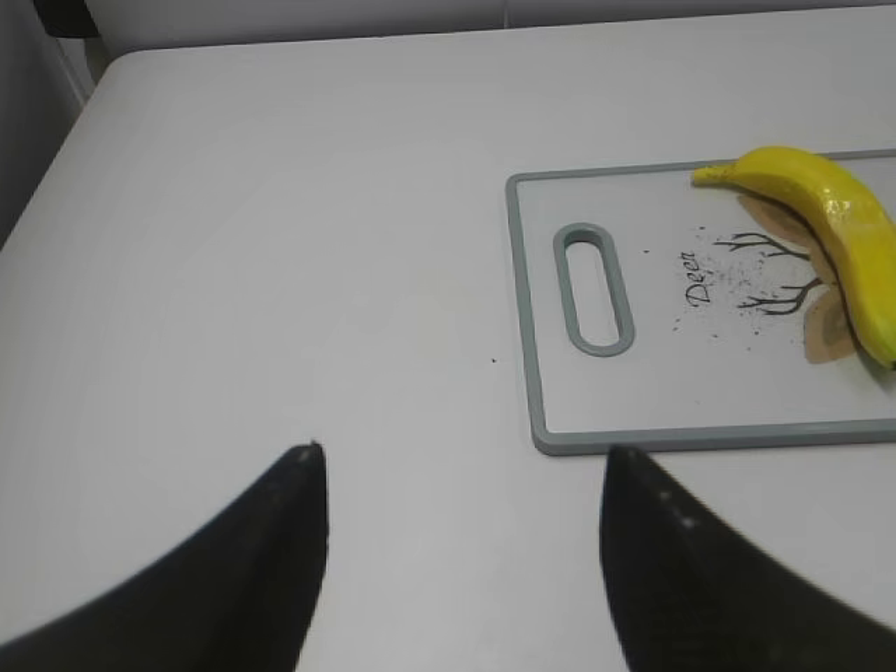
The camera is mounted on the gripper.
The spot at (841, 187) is 1.5 inches above the table.
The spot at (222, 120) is 0.0 inches above the table.
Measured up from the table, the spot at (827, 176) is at 1.4 inches.
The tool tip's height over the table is 9.0 inches.
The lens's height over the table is 13.5 inches.
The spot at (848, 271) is 1.0 inches above the table.
